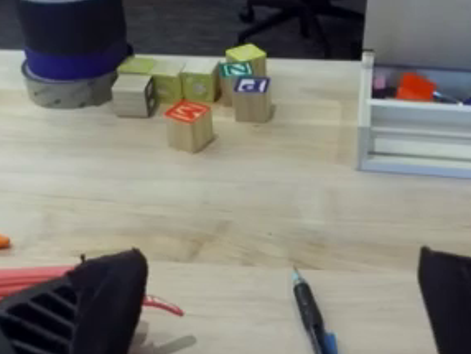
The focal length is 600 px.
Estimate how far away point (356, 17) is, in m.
2.62
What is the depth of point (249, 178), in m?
0.48
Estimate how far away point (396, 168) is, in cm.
47.9
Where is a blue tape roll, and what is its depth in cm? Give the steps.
Position in the image: (86, 66)
Endpoints: (29, 65), (124, 58)
Size in the image = sqrt((124 - 29)^2 + (65 - 58)^2) = 95 px
Real size: about 8.5 cm
Depth = focal length * real size / size in the image = 600 * 8.5 / 95 = 53.7 cm
